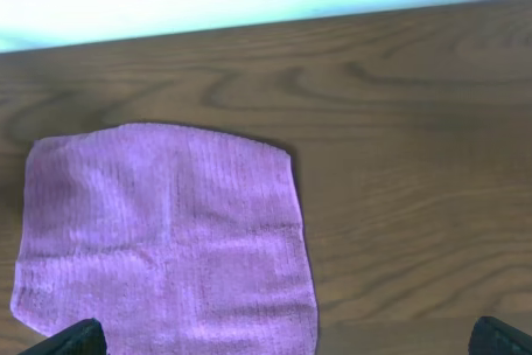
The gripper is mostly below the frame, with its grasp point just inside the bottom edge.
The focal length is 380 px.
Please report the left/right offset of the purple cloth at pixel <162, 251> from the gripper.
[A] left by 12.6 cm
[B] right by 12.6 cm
A
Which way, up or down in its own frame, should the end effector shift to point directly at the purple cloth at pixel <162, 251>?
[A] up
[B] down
B
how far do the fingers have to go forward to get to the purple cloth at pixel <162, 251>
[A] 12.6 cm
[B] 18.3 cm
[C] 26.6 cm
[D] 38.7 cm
C
